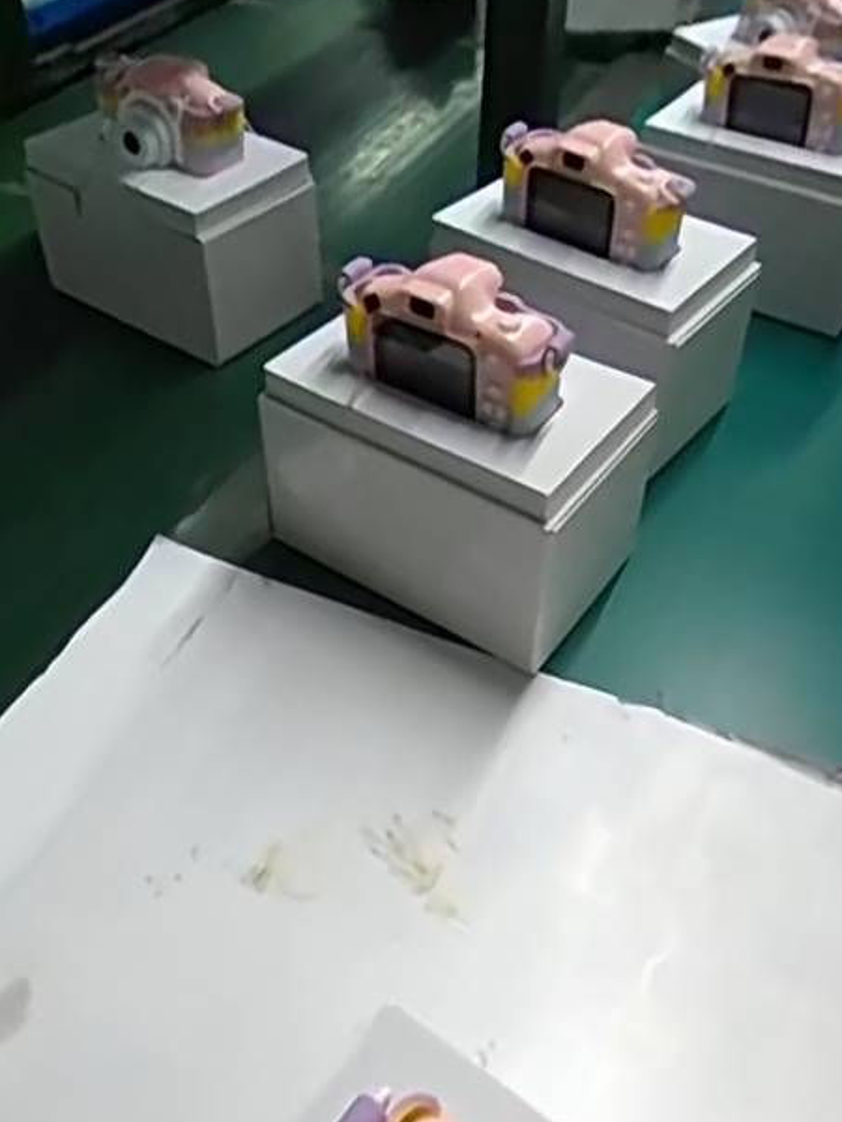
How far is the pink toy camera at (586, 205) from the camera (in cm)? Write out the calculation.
Opposite edges: (501, 151), (684, 213)
Physical size: about 9.2 cm
Size in pixels = sqrt((684 - 501)^2 + (213 - 151)^2) = 193 px
Focal length: about 1150 px
Distance from the camera = focal length * physical size / size in pixels = 1150 * 9.2 / 193 = 54.8 cm
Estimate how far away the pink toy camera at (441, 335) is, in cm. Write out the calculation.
Opposite edges: (338, 284), (562, 375)
Physical size: about 9.5 cm
Size in pixels = sqrt((562 - 338)^2 + (375 - 284)^2) = 242 px
Distance from the camera = focal length * physical size / size in pixels = 1150 * 9.5 / 242 = 45.1 cm
